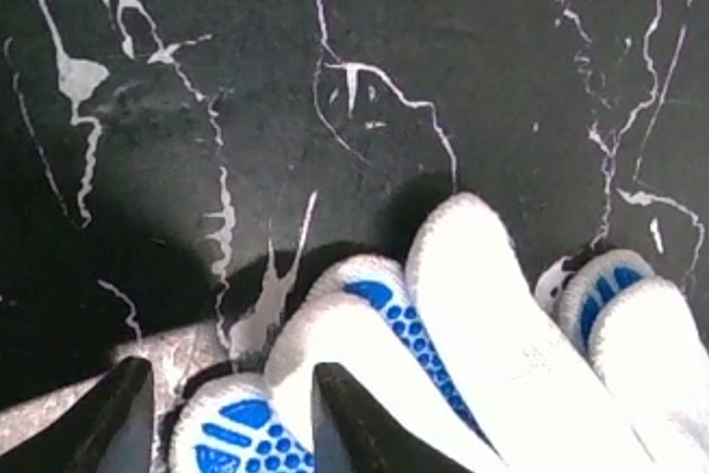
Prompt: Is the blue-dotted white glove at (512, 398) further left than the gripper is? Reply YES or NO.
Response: NO.

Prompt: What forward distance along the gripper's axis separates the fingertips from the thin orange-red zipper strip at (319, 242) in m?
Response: Can't see any thin orange-red zipper strip.

